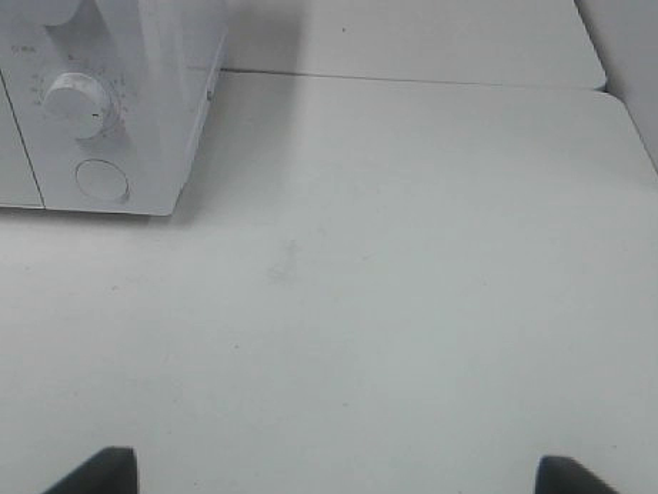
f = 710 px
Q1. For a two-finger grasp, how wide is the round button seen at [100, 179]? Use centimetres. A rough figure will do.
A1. 3cm wide.

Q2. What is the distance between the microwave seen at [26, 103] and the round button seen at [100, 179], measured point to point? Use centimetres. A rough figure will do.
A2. ~7cm

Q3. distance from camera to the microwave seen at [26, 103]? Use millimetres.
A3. 461mm from the camera.

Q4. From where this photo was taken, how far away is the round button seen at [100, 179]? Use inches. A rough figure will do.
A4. Somewhere near 20in.

